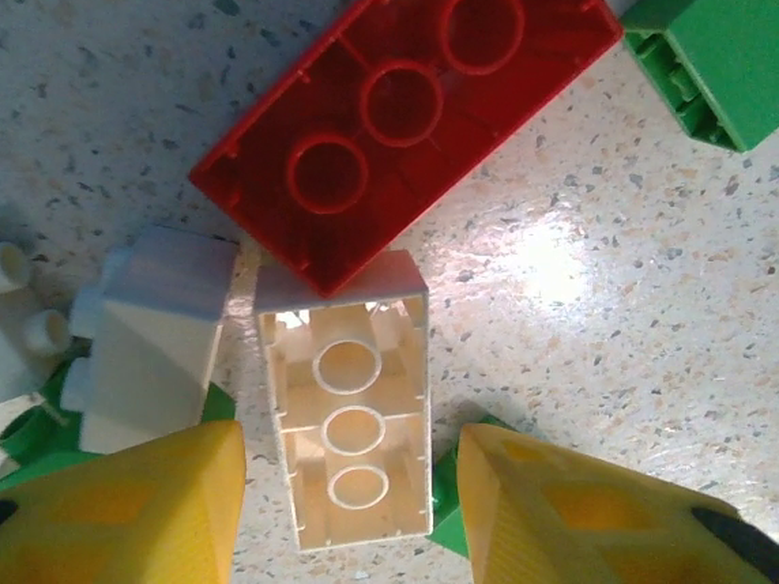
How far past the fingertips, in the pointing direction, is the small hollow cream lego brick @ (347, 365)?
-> 1.3 cm
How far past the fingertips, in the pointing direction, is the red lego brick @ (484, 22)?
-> 2.3 cm
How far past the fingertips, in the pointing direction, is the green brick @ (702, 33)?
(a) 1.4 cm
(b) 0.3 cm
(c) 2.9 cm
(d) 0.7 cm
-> c
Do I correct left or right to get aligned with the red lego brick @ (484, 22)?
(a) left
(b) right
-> b
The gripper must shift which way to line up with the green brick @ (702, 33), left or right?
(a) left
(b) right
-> b
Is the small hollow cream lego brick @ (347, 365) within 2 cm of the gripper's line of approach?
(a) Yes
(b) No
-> a
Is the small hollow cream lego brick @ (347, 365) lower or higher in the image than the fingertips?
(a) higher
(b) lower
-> a
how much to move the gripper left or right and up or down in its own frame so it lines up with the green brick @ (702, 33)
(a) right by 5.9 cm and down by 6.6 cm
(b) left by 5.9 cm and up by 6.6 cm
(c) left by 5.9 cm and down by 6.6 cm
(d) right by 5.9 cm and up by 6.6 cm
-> d
